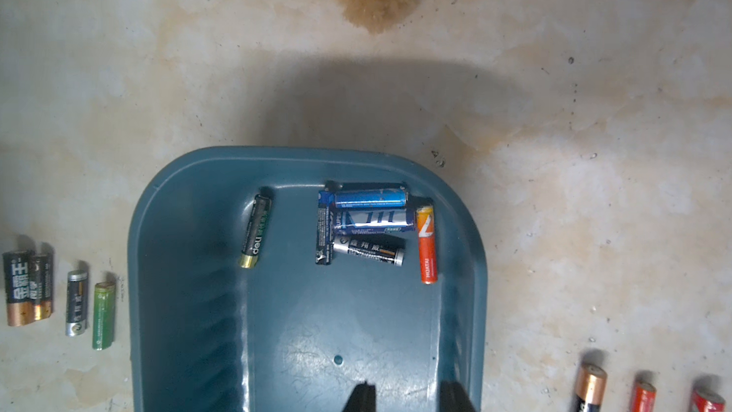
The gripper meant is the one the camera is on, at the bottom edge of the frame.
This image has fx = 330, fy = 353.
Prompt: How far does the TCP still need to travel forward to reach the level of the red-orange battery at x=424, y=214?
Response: Moving straight along its axis, the tool tip reaches the level of the red-orange battery at x=424, y=214 after 10.9 centimetres.

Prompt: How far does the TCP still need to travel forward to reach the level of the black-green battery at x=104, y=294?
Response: Moving straight along its axis, the tool tip reaches the level of the black-green battery at x=104, y=294 after 11.5 centimetres.

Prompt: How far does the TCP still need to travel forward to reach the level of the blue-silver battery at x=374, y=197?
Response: Moving straight along its axis, the tool tip reaches the level of the blue-silver battery at x=374, y=197 after 11.4 centimetres.

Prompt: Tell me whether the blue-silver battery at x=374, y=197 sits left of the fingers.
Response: Yes

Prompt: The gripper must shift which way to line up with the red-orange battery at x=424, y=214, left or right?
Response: Compared with the jaws, the red-orange battery at x=424, y=214 is off to the right.

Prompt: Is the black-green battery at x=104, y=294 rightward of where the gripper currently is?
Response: No

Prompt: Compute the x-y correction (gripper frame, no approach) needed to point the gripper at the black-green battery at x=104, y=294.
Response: The in-plane displacement from the gripper axis to the black-green battery at x=104, y=294 amounts to 20.1 centimetres left and 5.8 centimetres down.

